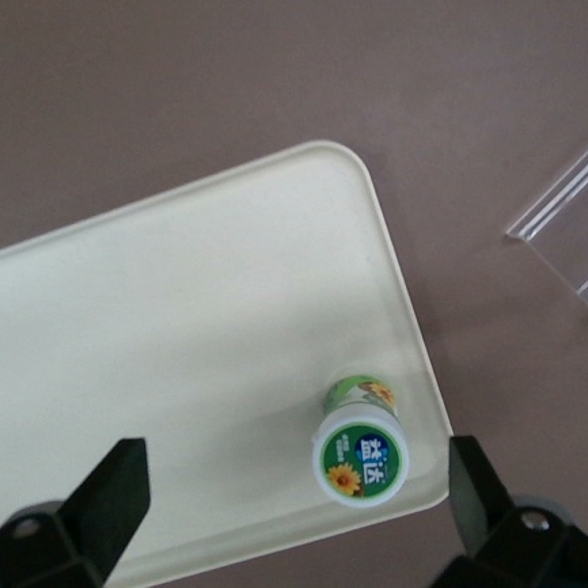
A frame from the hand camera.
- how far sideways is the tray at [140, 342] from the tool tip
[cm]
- left: 13.2 cm
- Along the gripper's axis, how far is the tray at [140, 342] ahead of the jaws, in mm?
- 218 mm
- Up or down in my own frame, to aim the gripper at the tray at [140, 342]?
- down
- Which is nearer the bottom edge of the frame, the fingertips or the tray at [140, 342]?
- the fingertips
